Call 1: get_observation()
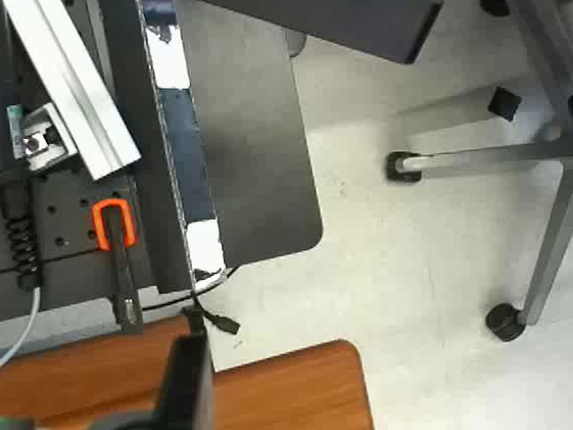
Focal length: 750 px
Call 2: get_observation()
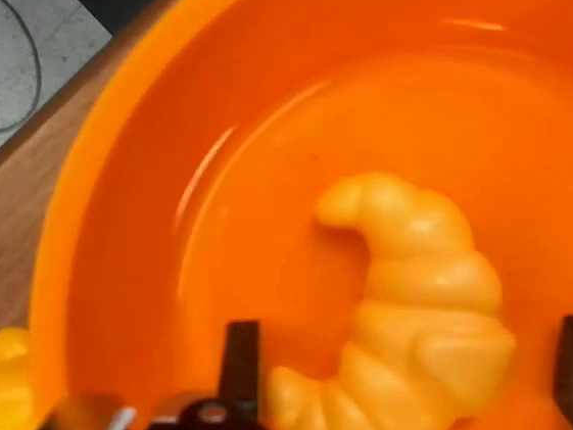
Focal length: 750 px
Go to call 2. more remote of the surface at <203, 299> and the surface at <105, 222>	the surface at <203, 299>
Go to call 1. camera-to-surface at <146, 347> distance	75cm
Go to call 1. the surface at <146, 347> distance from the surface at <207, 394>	62cm
